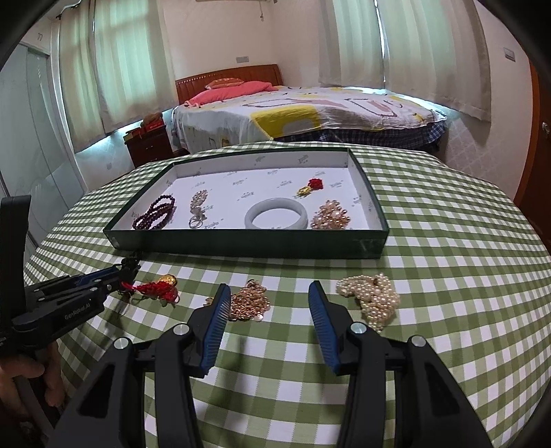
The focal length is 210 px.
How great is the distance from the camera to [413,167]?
0.308 meters

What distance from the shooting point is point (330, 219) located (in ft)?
0.672

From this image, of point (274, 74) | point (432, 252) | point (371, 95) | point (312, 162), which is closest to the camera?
point (432, 252)

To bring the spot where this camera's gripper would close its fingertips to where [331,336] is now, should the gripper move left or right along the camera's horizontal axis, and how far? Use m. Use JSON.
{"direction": "right", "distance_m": 0.024}

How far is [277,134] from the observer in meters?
0.540

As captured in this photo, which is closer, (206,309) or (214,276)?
(206,309)

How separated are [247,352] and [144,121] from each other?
7.805 ft

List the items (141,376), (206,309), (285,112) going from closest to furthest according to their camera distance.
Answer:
(141,376) → (206,309) → (285,112)

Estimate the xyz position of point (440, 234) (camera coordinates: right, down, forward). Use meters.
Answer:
(0.202, -0.003, 0.185)

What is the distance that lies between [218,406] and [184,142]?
1.963 meters

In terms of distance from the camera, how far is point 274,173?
33.0 cm

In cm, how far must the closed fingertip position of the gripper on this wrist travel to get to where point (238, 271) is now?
6.7

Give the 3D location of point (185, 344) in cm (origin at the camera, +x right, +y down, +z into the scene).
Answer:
(-3.2, 4.1, 6.8)

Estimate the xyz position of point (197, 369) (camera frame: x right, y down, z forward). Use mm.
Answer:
(-25, 47, 61)

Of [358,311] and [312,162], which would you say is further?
[312,162]

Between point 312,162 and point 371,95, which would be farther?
point 371,95

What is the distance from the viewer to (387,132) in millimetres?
731

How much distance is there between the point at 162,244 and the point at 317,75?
247.6 cm

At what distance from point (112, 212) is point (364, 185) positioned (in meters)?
0.440

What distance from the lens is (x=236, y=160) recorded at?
34.9 centimetres

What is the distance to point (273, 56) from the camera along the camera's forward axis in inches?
82.64

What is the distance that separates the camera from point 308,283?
0.170 metres

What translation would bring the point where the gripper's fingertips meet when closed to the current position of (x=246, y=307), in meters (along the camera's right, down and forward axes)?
(-0.018, 0.018, 0.028)

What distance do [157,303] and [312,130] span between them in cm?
60.7

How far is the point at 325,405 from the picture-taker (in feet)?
0.313

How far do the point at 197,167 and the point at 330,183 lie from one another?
0.800 feet

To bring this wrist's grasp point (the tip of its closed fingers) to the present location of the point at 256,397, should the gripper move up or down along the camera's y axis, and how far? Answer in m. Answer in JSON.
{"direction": "down", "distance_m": 0.066}
